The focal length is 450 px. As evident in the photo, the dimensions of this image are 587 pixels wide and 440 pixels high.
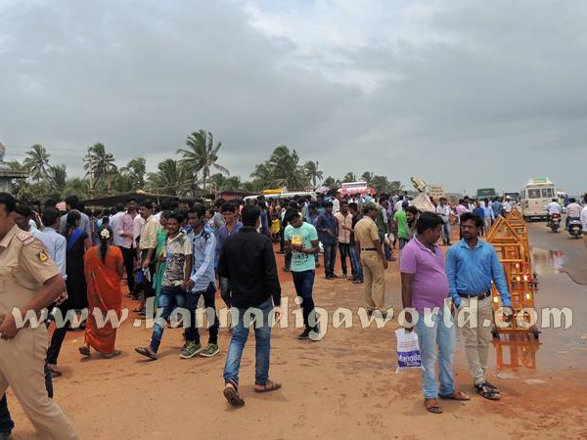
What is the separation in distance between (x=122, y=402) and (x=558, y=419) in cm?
384

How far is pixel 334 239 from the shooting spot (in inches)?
437

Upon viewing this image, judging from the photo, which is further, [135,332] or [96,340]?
[135,332]

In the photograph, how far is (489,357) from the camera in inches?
217

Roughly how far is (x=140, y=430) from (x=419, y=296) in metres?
2.65

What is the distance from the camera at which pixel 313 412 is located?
4010 mm

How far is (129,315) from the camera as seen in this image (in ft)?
26.6

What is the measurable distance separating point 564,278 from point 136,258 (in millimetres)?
9812

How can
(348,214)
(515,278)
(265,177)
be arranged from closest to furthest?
(515,278) < (348,214) < (265,177)

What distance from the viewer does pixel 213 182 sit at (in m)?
47.0

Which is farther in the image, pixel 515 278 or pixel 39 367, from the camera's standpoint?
pixel 515 278

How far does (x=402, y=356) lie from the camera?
397 centimetres

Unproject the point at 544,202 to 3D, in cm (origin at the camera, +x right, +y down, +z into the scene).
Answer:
(1500, -102, 2771)

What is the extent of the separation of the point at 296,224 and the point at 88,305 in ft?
10.0

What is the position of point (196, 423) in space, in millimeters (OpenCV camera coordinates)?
(-829, 1732, 3773)

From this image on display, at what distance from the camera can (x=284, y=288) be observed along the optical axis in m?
10.4

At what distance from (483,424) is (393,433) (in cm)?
76

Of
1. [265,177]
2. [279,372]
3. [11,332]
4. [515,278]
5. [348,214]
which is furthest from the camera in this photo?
[265,177]

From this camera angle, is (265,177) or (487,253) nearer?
(487,253)

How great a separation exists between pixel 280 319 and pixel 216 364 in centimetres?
235

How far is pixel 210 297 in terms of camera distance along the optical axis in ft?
18.2

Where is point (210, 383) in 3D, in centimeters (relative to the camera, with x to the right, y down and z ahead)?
(-86, 170, 463)

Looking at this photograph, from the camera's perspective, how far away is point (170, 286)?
5.41 meters
